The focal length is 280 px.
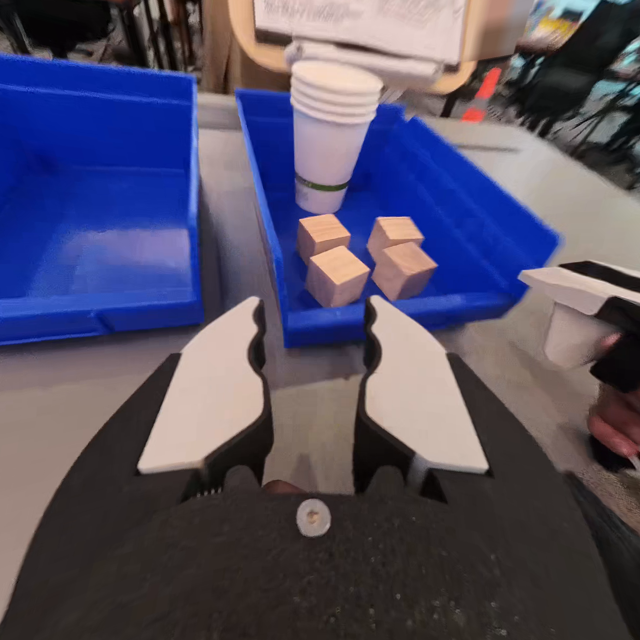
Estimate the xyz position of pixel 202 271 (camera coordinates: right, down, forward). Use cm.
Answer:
(-11.5, -4.7, 27.7)

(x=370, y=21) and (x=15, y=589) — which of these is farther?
(x=370, y=21)

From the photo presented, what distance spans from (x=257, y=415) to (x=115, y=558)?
0.113ft

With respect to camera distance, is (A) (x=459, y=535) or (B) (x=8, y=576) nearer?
(A) (x=459, y=535)

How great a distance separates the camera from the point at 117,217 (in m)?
0.304

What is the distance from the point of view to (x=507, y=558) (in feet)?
0.146

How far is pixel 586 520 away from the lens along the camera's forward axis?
191 millimetres

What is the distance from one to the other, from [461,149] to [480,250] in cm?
46.4

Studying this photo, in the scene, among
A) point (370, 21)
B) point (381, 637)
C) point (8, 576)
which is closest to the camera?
point (381, 637)

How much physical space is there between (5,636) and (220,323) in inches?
3.10

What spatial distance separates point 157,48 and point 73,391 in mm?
1957

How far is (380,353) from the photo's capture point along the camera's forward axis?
9.2 cm

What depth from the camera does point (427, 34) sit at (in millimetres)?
378

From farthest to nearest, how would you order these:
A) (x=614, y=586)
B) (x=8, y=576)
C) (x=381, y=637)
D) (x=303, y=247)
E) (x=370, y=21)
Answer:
(x=370, y=21) → (x=303, y=247) → (x=614, y=586) → (x=8, y=576) → (x=381, y=637)

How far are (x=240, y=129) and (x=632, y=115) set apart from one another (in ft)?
13.544

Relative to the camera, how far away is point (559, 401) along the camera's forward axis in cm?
24.6

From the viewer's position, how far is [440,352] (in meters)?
0.092

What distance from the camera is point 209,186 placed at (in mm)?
372

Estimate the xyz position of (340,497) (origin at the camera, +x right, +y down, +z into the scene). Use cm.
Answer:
(0.4, 3.2, 5.2)

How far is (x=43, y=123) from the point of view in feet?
1.015

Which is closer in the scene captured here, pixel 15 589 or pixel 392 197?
pixel 15 589

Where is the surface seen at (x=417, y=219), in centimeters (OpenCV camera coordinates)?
(11.7, -12.1, 34.6)

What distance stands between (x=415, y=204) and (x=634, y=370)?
257 millimetres
